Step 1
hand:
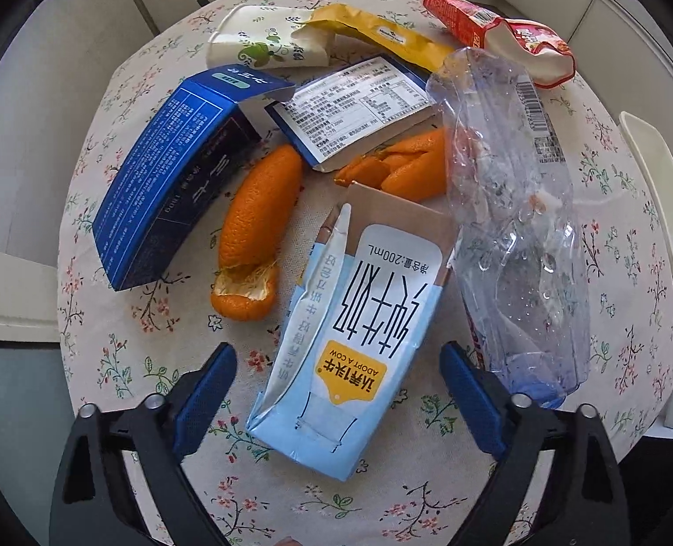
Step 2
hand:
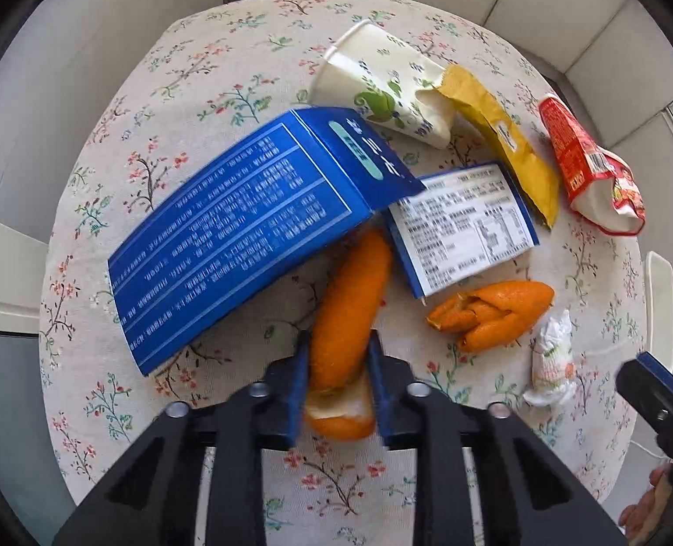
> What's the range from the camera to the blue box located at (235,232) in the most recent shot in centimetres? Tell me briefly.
8.7 cm or so.
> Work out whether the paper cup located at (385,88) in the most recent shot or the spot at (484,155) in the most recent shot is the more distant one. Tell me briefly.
The spot at (484,155) in the most recent shot, by depth.
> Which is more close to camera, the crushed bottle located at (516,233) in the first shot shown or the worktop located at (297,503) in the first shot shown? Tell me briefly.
The crushed bottle is nearer.
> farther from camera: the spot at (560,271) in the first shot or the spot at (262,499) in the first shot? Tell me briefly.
the spot at (262,499) in the first shot
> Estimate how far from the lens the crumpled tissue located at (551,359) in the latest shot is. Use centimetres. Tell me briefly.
About 11.6 cm from the camera.
